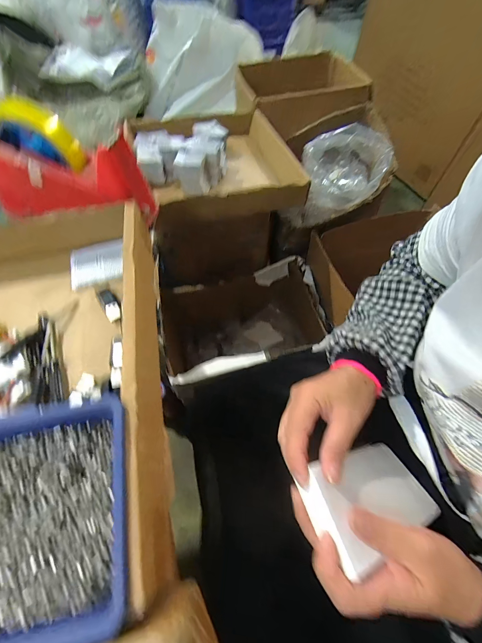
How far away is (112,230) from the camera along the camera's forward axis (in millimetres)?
331

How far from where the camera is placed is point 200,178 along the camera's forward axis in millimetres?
625

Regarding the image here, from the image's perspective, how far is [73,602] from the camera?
0.15 m

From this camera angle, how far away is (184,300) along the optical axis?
835 mm

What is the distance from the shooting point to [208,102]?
1.07 m

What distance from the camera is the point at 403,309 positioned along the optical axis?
301 mm

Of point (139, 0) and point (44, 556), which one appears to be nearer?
point (44, 556)

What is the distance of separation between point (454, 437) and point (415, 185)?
1.60 metres

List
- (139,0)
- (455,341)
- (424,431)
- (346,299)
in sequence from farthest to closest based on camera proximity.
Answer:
(139,0) → (346,299) → (424,431) → (455,341)

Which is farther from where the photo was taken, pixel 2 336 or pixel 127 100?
pixel 127 100

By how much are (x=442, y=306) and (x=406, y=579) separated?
0.20m

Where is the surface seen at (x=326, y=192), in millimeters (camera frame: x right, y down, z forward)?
(219, -330, 725)

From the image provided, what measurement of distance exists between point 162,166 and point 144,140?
111 millimetres

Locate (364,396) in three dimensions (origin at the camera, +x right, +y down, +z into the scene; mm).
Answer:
(113, 68, 259)

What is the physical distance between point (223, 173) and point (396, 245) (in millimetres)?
513

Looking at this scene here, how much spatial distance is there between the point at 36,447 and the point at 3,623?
88mm

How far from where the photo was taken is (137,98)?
107.7 centimetres

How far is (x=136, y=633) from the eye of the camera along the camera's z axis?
14.3cm

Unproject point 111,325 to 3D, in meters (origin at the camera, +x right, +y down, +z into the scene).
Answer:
(-0.132, 0.004, 0.289)

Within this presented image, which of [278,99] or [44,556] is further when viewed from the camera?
[278,99]

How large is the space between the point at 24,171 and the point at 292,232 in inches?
23.16

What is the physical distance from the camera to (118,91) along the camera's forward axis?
1.04 m

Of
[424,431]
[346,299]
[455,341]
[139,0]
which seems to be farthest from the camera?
[139,0]
